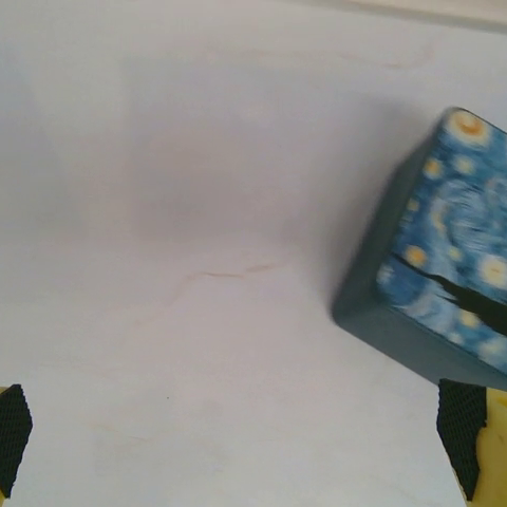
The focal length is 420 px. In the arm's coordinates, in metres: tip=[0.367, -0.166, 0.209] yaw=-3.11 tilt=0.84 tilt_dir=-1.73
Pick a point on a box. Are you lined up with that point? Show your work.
Box: at (469, 285)
Spot straight below the gripper: (171, 412)
Offset right in the picture ≈ 0.172 m
Offset up in the picture ≈ 0.071 m
Picture right, in the arm's axes = (cos(yaw), sin(yaw)) = (cos(-3.11), sin(-3.11)) = (-1.000, -0.032)
Picture up, in the arm's axes = (-sin(yaw), cos(yaw)) = (0.032, -1.000)
Move = offset right * picture right + offset up * picture up = 0.172 * (-1.000, -0.032) + 0.071 * (0.032, -1.000) = (-0.170, -0.077) m
New position = tip + move = (0.367, -0.166) + (-0.170, -0.077) = (0.197, -0.243) m
Distance to move = sqrt((-0.170)^2 + (-0.077)^2) = 0.187 m
Lined up (within 0.02 m)? 0.187 >= 0.02, so no
